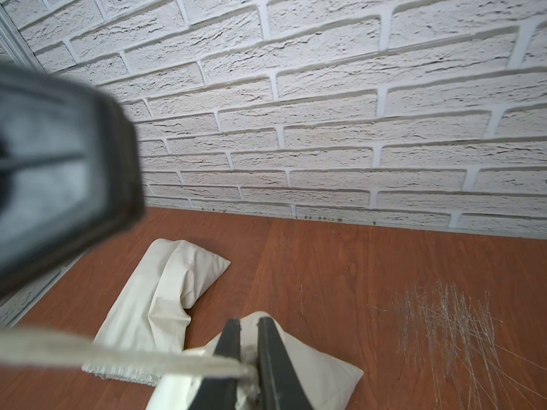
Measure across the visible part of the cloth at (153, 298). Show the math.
Physical size ~ 13.6 cm
Edges: (126, 283), (190, 318)
Size in the image = sqrt((190 - 126)**2 + (318 - 283)**2) = 73 px
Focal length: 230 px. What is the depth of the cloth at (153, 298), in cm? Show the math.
Depth = focal length * physical size / size in the image = 230 * 13.6 / 73 = 42.8 cm
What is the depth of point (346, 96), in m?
0.40
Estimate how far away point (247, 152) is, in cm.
53.4
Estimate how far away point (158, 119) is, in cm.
56.2
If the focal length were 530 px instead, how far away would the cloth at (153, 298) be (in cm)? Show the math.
Depth = focal length * physical size / size in the image = 530 * 13.6 / 73 = 98.7 cm
